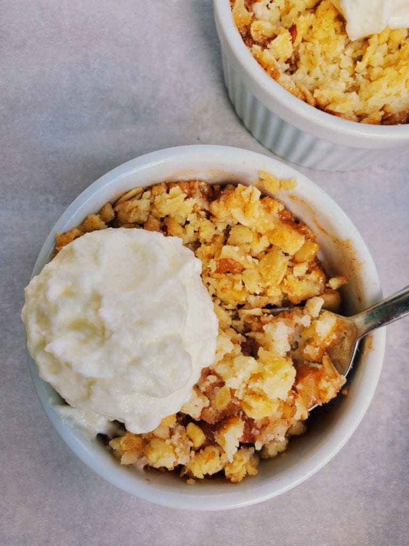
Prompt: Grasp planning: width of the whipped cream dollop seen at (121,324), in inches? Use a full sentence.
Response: In reality, the whipped cream dollop seen at (121,324) is 1.9 inches wide.

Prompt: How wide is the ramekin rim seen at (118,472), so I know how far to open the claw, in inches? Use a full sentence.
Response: In reality, the ramekin rim seen at (118,472) is 3.7 inches wide.

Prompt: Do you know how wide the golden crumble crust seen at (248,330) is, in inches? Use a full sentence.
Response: Measured across, the golden crumble crust seen at (248,330) comes to 3.1 inches.

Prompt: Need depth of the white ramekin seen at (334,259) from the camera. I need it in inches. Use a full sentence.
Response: The distance from the camera to the white ramekin seen at (334,259) is 8.8 inches.

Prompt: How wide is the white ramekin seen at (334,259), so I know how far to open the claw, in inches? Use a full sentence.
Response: Edge to edge, the white ramekin seen at (334,259) spans 3.8 inches.

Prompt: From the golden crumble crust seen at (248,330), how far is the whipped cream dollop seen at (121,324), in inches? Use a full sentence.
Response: A string stretched from the golden crumble crust seen at (248,330) to the whipped cream dollop seen at (121,324) would measure 1.8 inches.

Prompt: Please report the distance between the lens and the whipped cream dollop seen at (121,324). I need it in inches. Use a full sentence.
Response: The whipped cream dollop seen at (121,324) has a depth from the camera of 7.1 inches.

